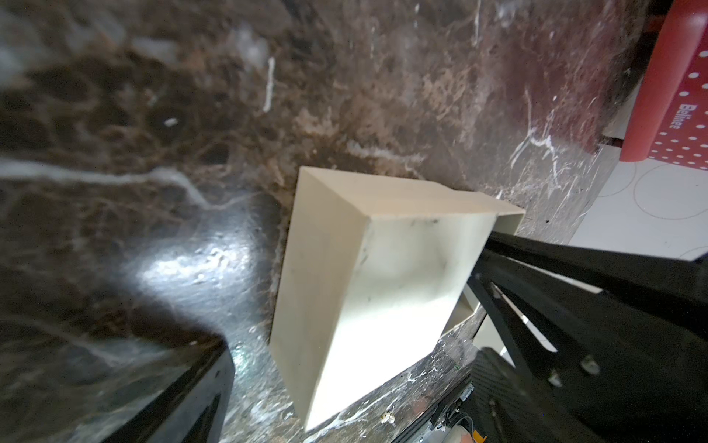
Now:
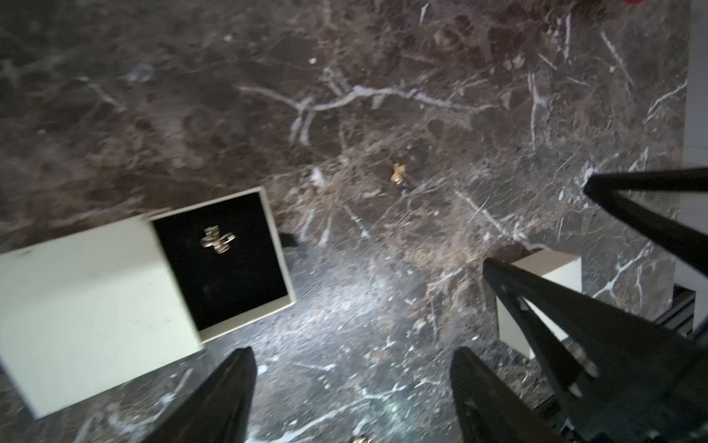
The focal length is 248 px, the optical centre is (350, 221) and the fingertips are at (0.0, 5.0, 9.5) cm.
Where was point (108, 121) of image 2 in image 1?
[461, 48]
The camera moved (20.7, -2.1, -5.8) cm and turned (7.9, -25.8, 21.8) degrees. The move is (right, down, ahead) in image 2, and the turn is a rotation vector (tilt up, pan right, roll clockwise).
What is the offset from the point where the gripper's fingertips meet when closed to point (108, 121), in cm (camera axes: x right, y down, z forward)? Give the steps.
In image 1: (461, 48)
Lens distortion: small
Corrected for the turn = (461, 48) rotated by (-7.9, 25.8, -21.8) degrees = (520, 0)
Disparity in x = 520 - 108 = 412 px
Pixels from centre = 520 - 350 = 170 px
Depth = (focal length * move right - pixels from centre * move ahead) / disparity = (248 * 20.7 - 170 * (-5.8)) / 412 = (5133.6 - (-986)) / 412 = 6119.6 / 412 = 14.9 cm
Right of the camera ~ -14.6 cm
Down from the camera ~ -5.7 cm
Offset = (right, down, depth) - fingertips = (-14.6, -5.7, 14.9) - (0.0, 5.0, 9.5) = (-14.6, -10.7, 5.4) cm
Between the fingers? no
